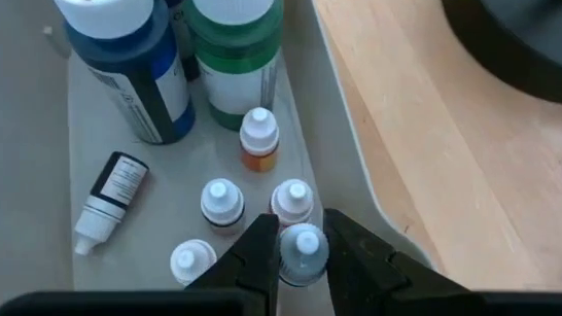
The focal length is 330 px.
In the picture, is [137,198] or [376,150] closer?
[137,198]

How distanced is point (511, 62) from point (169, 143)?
0.200m

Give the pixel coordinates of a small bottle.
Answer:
(302, 255)

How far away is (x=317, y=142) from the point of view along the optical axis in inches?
6.34

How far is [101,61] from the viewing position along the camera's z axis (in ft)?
0.338

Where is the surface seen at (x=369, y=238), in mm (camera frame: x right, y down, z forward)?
(22, 20, 83)

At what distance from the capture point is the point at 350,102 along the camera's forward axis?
0.647 ft

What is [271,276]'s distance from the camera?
0.066m

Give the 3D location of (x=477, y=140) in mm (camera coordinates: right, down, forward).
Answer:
(113, -10, 196)

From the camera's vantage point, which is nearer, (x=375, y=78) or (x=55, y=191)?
(x=55, y=191)

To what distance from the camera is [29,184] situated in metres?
0.135

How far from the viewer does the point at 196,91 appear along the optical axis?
186 mm

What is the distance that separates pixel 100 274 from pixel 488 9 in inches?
9.80

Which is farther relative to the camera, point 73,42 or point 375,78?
point 375,78

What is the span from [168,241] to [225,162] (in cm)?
4.9

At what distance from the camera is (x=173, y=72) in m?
0.127

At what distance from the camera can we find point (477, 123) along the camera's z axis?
20.0 centimetres

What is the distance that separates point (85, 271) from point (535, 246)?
22.8 cm
